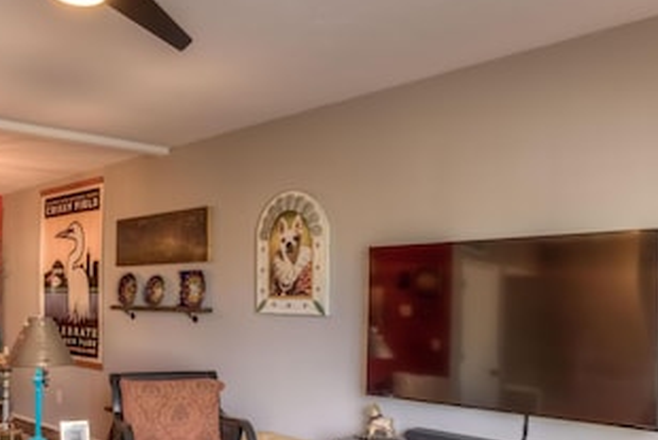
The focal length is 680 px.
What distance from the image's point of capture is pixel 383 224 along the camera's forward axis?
428 cm

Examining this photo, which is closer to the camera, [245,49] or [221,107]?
[245,49]

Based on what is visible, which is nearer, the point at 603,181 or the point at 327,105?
the point at 603,181

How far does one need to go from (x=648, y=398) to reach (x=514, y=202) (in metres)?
1.16

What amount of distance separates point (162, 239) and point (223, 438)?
2.02 meters

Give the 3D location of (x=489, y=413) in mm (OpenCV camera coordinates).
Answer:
(831, 1031, 3733)

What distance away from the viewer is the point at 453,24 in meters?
3.41

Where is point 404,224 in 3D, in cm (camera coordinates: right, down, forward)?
(42, 4, 419)

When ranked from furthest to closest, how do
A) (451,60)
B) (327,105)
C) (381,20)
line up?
(327,105), (451,60), (381,20)

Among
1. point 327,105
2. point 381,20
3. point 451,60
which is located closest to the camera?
point 381,20

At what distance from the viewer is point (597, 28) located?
11.8 ft

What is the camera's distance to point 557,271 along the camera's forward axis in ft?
11.2

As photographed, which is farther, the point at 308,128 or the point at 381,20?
the point at 308,128

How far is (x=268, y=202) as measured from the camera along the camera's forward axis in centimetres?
489

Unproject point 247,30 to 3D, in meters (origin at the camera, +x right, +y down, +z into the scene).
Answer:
(-0.40, -0.87, 3.31)

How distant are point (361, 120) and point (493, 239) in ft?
3.99

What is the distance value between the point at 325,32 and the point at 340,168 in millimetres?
1249

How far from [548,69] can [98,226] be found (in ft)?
13.4

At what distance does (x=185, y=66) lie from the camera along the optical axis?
3.73 metres

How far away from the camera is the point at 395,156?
4279mm

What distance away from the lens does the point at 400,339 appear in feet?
12.9

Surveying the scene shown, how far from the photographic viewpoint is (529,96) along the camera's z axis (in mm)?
3815

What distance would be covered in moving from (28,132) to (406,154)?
2.61 meters
